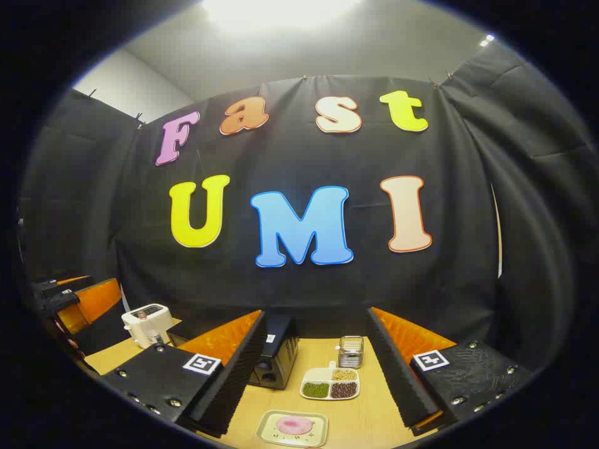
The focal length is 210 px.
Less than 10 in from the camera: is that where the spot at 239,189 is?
no
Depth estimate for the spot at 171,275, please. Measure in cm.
~73.2 cm
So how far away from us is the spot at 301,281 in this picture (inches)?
~26.4 in
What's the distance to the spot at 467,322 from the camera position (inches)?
~19.3 in
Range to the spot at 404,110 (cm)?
~63.0 cm
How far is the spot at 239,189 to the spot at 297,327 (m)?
~0.633 m
